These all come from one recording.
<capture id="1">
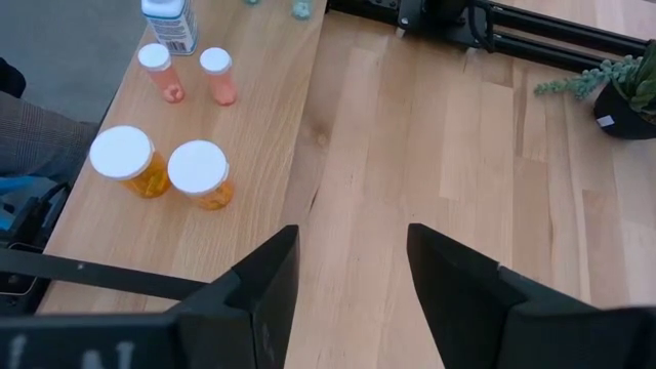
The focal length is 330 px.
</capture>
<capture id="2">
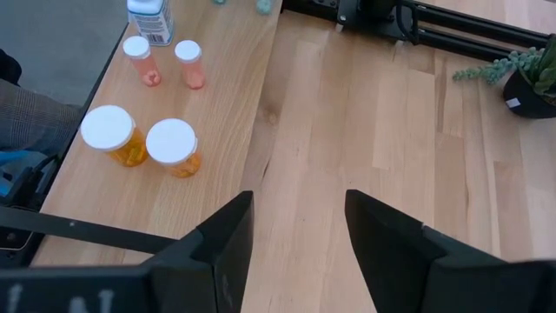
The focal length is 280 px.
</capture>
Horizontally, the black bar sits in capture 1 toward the left.
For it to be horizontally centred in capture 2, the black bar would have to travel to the right.
